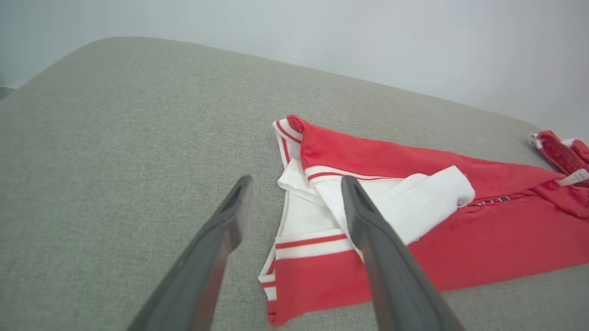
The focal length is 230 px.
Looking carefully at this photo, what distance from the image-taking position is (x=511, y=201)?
0.244 meters

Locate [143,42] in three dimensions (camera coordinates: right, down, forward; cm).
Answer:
(-23.6, -18.5, 34.5)

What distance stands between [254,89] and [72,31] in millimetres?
525

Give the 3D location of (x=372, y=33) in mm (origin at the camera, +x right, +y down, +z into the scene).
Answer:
(188, -301, 528)

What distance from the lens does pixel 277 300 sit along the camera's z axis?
5.44 inches

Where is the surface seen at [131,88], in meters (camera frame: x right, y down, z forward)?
(-0.183, -0.080, 0.248)

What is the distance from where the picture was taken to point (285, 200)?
190 mm

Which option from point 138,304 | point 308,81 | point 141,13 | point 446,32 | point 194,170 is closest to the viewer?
point 138,304

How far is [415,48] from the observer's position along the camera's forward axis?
1.834ft

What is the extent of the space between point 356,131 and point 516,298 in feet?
0.717

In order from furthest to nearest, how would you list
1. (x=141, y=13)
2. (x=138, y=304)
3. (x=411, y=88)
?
1. (x=411, y=88)
2. (x=141, y=13)
3. (x=138, y=304)

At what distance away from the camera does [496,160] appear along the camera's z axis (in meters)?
0.317

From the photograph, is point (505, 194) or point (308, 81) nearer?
point (505, 194)

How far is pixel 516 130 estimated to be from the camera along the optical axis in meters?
0.456

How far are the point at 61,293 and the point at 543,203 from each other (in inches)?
18.19

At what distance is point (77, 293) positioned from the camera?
126 millimetres

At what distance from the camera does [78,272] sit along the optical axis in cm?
13.1

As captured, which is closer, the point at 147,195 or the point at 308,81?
the point at 147,195

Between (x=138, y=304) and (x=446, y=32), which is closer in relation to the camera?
(x=138, y=304)

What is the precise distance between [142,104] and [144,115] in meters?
0.020

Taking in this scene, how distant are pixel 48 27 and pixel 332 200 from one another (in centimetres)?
72.8

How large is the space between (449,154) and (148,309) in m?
0.308

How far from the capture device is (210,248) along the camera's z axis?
0.225ft
